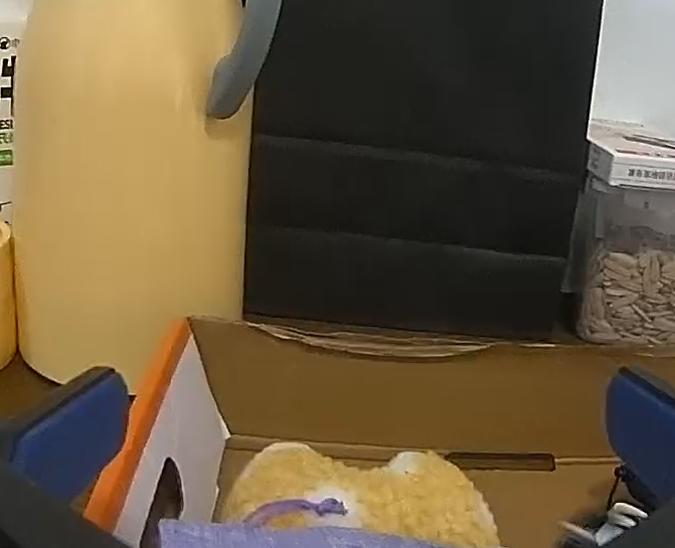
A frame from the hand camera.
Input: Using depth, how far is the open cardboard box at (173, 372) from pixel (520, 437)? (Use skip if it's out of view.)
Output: ~17.9 centimeters
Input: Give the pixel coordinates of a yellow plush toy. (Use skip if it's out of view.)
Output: (364, 498)
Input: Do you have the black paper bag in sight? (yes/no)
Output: yes
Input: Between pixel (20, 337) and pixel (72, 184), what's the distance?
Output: ~11.1 centimeters
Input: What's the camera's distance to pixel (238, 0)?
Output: ~38.5 centimeters
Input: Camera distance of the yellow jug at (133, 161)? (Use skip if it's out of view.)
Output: ~36.6 centimeters
